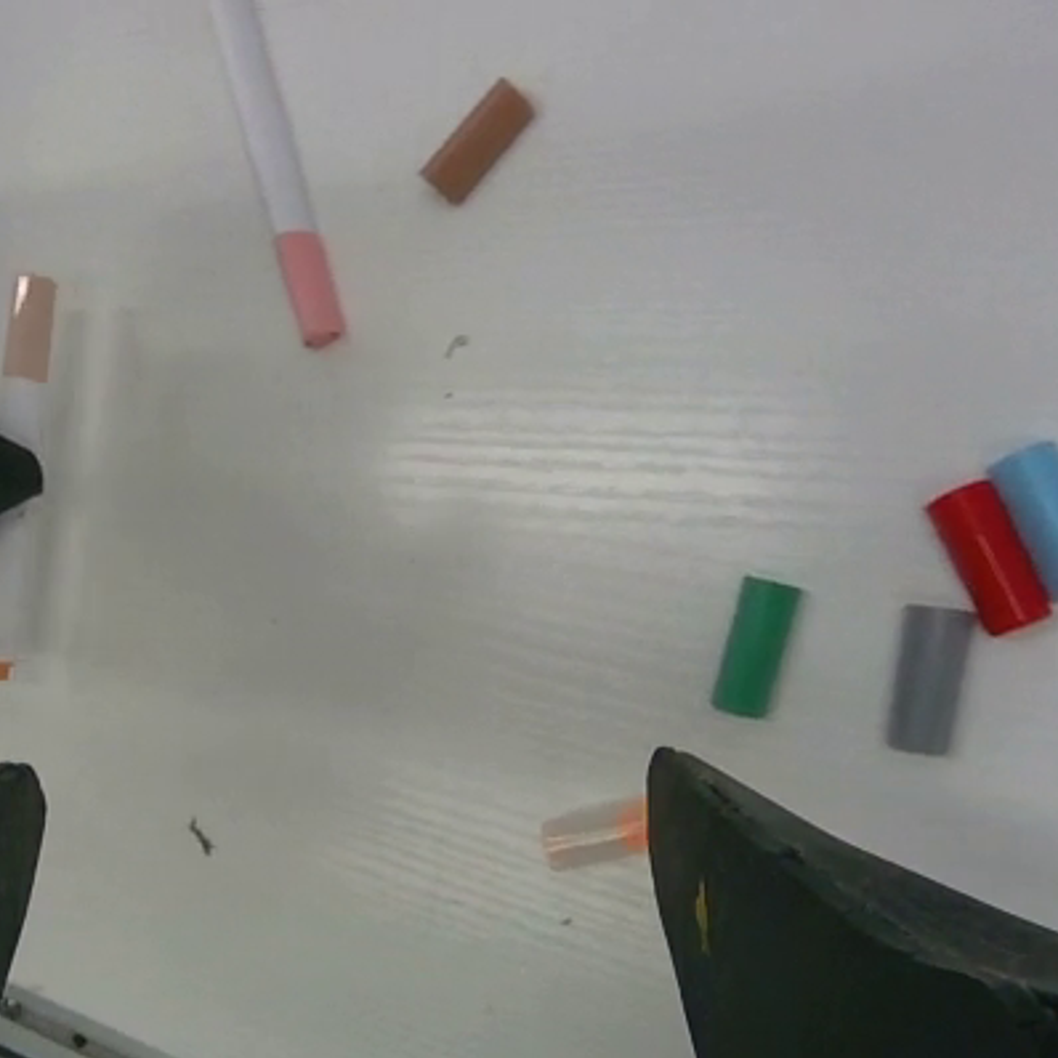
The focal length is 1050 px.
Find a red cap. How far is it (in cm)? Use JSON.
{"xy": [971, 519], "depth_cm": 20.7}
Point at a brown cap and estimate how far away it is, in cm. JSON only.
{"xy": [33, 293], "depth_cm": 32.5}
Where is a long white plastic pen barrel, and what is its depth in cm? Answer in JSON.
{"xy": [9, 591], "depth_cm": 32.9}
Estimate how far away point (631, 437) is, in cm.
24.8
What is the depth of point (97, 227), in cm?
33.3
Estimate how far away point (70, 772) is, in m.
0.342
